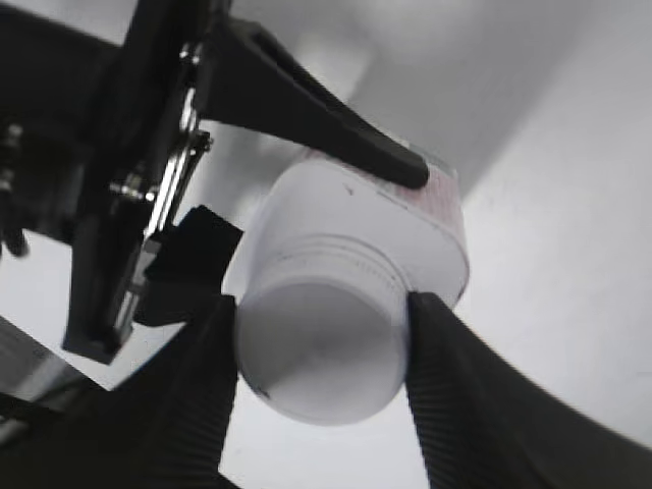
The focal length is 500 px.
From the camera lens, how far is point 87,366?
29.5 centimetres

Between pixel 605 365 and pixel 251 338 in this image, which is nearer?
pixel 251 338

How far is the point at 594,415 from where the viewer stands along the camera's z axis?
225mm

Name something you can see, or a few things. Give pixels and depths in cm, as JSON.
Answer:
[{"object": "white ribbed cap", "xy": [321, 351], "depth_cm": 10.8}]

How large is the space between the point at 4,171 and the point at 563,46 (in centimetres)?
18.3

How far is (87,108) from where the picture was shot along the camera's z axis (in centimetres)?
13.7

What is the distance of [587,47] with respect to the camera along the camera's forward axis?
0.581 ft

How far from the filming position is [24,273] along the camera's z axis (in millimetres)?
295

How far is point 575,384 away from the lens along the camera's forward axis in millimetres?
219

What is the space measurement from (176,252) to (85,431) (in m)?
0.124

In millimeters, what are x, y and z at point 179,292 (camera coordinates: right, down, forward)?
(-52, 23, 175)

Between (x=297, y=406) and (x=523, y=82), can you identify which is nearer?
(x=297, y=406)

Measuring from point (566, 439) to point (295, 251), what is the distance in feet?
0.217

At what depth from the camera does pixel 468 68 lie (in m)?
0.191

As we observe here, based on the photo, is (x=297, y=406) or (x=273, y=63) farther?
(x=273, y=63)

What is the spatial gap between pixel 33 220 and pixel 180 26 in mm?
70

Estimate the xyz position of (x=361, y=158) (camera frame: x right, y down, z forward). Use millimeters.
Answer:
(10, -20, 148)

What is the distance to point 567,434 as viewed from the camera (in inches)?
2.60
